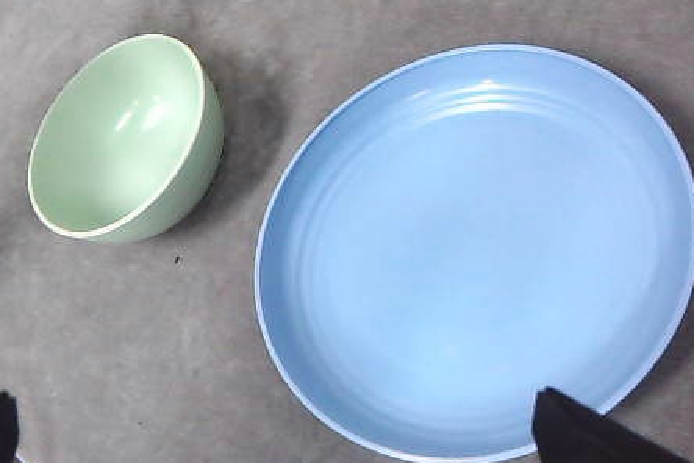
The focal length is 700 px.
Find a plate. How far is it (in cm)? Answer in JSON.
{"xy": [480, 251], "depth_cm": 32.9}
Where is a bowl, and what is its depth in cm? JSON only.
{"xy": [125, 136], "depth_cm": 48.6}
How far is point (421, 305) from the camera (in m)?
0.332
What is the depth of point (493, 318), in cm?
31.5
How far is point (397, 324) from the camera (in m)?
0.335
